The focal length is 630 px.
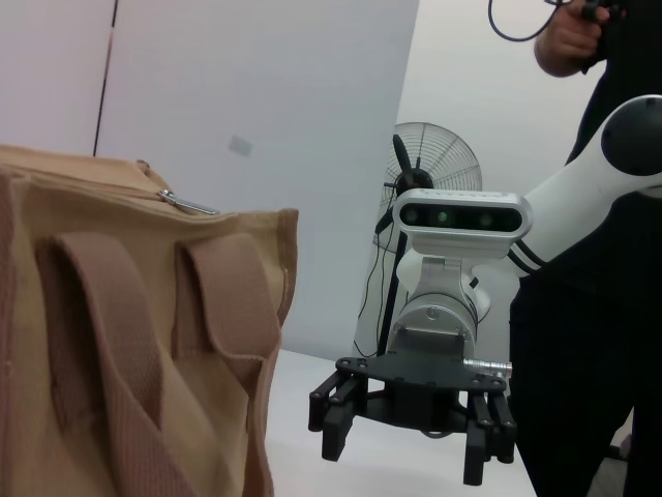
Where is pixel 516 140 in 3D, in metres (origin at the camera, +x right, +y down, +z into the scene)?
(0.761, -0.439, 2.504)

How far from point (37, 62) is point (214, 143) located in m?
0.24

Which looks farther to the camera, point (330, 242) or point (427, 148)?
point (427, 148)

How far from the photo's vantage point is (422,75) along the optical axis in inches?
98.40

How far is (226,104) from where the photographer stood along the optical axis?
0.87m

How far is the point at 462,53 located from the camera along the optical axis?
247.1cm

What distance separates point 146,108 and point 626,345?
786 millimetres

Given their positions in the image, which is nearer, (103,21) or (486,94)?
(103,21)

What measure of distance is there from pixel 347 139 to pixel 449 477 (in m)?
0.46

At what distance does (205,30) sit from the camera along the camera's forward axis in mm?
859

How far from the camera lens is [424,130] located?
102.18 inches

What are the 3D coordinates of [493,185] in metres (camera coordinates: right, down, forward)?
(0.682, -0.263, 2.539)

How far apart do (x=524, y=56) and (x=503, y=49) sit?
0.289 ft

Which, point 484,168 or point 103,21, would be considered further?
point 484,168

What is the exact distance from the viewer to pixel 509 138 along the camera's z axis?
8.219ft

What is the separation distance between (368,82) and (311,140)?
0.359ft

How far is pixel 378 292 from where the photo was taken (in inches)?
113.04

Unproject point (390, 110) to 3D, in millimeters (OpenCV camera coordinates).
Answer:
(91, -193, 863)

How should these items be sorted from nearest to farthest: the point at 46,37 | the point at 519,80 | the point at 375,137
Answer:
1. the point at 46,37
2. the point at 375,137
3. the point at 519,80

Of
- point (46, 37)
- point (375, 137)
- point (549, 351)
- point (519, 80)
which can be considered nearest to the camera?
point (46, 37)

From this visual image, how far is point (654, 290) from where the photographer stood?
911 millimetres

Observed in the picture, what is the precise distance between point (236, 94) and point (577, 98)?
197.6cm

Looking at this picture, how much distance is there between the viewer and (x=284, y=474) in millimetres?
580
